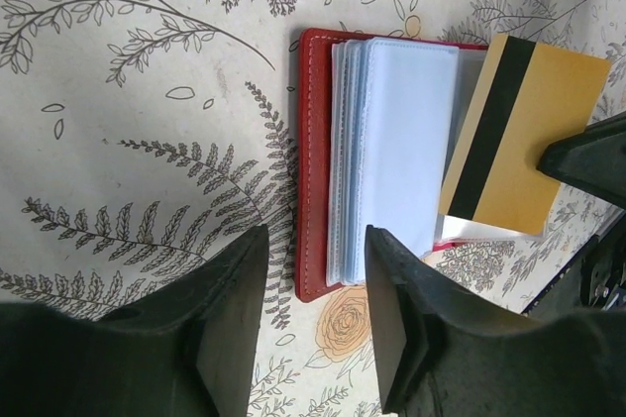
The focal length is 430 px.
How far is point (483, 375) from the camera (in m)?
0.049
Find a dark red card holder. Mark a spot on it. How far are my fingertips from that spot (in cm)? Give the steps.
Where the fingertips would meet: at (318, 237), depth ≈ 14.9 cm
Dark red card holder: at (318, 40), depth ≈ 14.5 cm
Ahead = object depth - fingertip depth = 14.5 - 14.9 = -0.4 cm
Right of the fingertips ≈ 0.0 cm
Down from the fingertips ≈ -6.8 cm
Total distance = √(ahead² + right² + down²) = √((-0.4)² + 0.0² + (-6.8)²) = 6.8 cm
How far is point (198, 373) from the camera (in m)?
0.062
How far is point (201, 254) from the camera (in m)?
0.145
